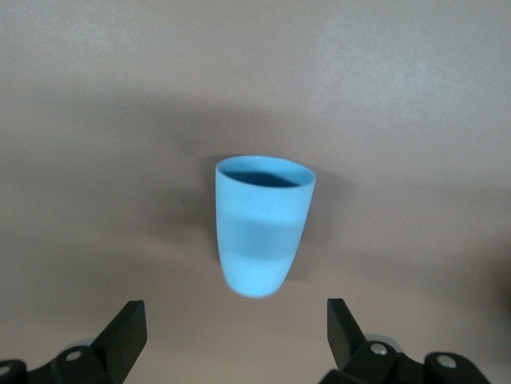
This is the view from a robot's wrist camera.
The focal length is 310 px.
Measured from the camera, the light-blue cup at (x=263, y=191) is 20.4 cm away.
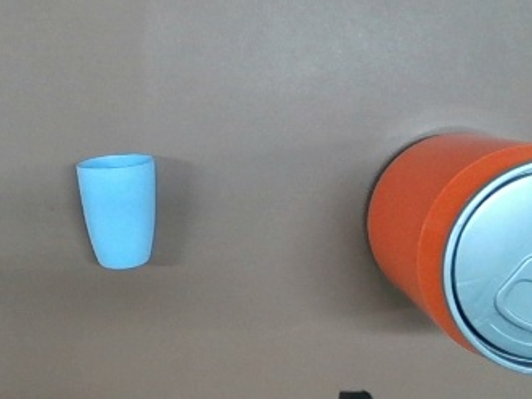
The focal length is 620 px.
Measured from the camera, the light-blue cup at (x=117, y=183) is 59.0 cm away.
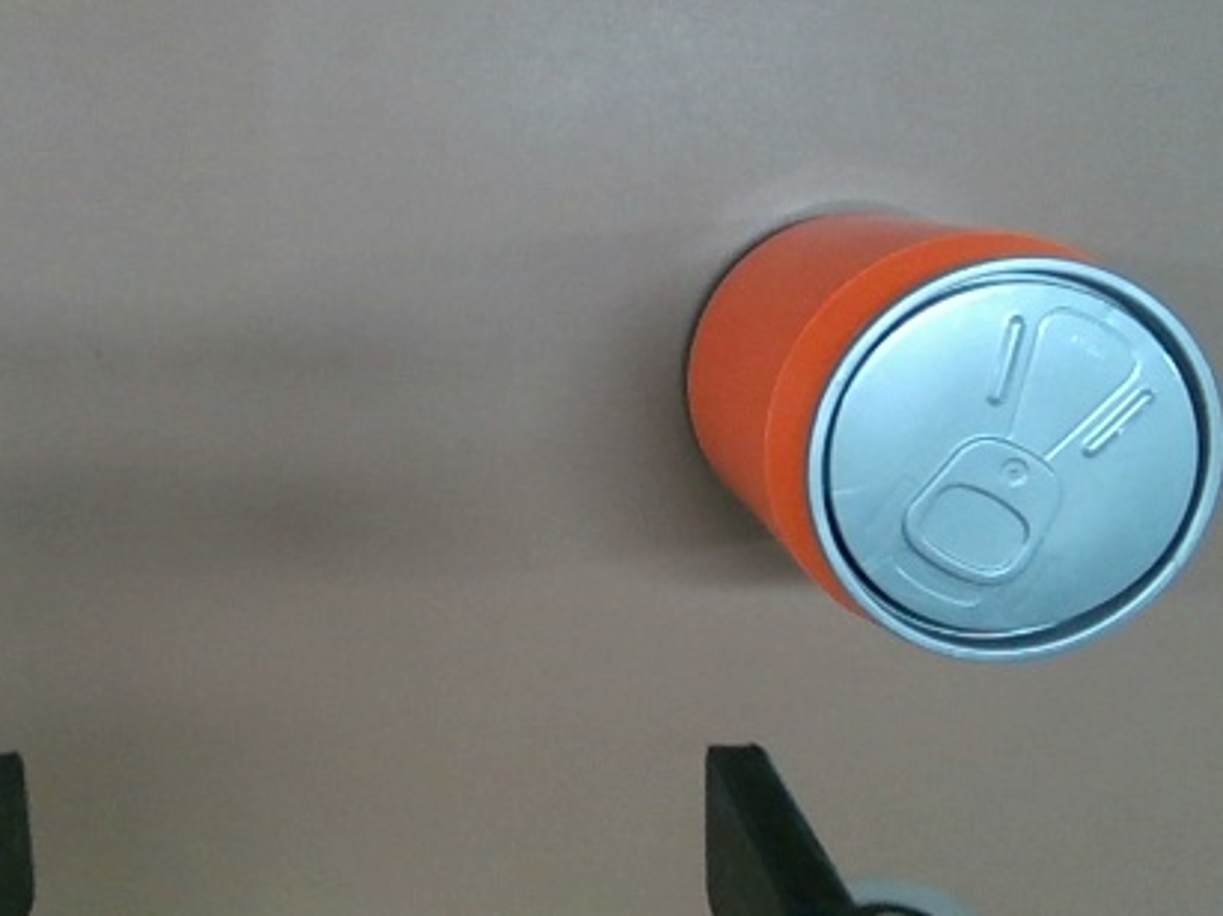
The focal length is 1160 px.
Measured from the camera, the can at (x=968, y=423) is 44.4 cm away.
